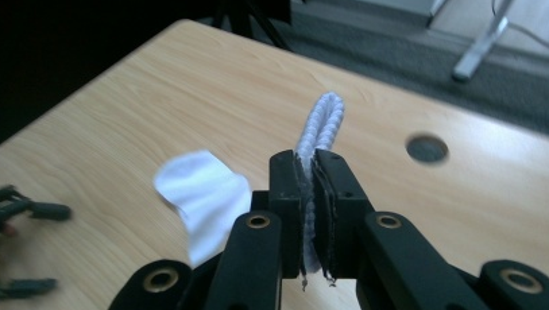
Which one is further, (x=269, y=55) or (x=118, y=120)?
(x=269, y=55)

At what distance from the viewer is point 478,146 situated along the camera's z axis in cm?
35.3

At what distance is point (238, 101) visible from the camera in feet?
1.493

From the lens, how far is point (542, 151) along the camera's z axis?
337 millimetres

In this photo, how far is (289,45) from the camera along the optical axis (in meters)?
1.549

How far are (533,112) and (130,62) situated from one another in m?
1.383

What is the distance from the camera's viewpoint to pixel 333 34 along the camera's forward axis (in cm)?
155.6

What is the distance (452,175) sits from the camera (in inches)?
13.19

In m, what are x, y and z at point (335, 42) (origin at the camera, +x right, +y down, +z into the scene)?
(0.315, -0.583, 1.514)

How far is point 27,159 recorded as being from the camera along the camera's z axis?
446mm

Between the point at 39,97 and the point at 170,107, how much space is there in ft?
2.029

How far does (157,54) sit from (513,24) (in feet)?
5.416

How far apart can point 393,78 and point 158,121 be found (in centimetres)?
115.0

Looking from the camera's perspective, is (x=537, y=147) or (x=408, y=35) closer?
(x=537, y=147)

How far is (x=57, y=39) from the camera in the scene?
2.611 ft

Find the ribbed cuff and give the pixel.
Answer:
[321, 124]

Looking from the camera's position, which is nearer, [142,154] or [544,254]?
[544,254]

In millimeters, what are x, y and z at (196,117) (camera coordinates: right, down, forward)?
(-118, -56, 447)
